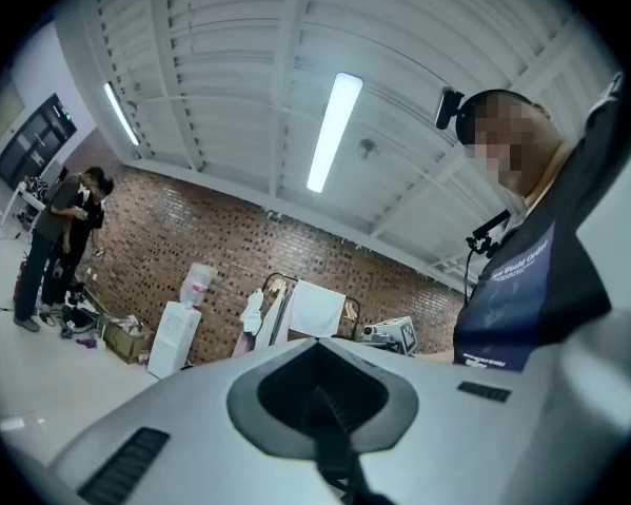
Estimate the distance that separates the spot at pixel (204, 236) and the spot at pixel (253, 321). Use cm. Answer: approx. 144.8 centimetres
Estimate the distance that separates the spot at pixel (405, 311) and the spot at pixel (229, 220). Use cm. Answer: approx. 301.6 centimetres
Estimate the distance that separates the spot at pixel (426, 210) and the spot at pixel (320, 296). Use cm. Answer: approx. 187.9 centimetres
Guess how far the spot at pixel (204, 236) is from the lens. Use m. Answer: approx. 1.962 metres
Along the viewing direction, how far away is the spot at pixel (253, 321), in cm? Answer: approx. 129.8 centimetres
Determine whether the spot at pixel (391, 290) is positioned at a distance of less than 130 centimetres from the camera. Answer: no
